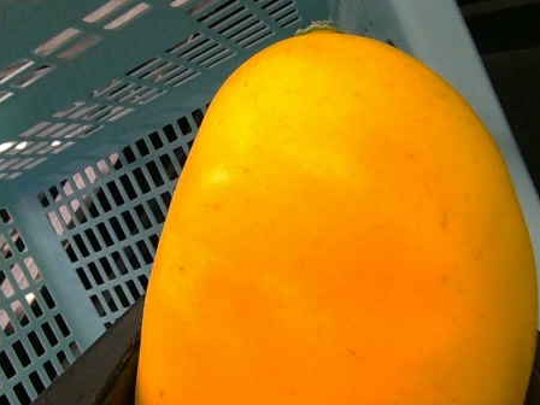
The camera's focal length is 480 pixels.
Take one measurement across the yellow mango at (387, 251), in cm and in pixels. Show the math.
Physical size ~ 5.5 cm
Endpoints: (158, 251), (532, 251)
Apparent size = 532 - 158 = 374 px
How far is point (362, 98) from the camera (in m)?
0.067
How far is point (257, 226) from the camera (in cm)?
6.4
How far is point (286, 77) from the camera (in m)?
0.070
